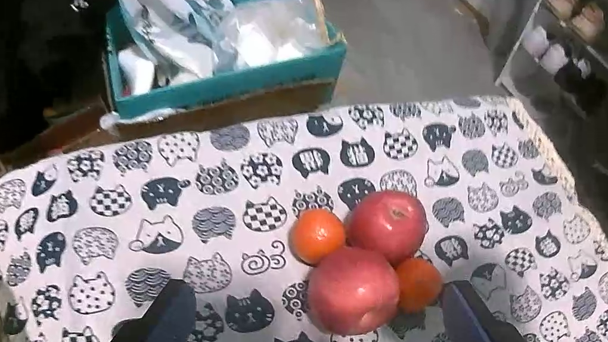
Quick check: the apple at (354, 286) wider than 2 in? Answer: Yes
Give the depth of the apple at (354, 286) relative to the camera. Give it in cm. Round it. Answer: 25 cm from the camera.
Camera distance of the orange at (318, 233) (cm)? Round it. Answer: I'd estimate 30 cm.
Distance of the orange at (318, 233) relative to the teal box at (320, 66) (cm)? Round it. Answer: About 32 cm, straight-line.
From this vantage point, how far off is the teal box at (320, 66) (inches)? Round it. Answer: Looks like 21 in.
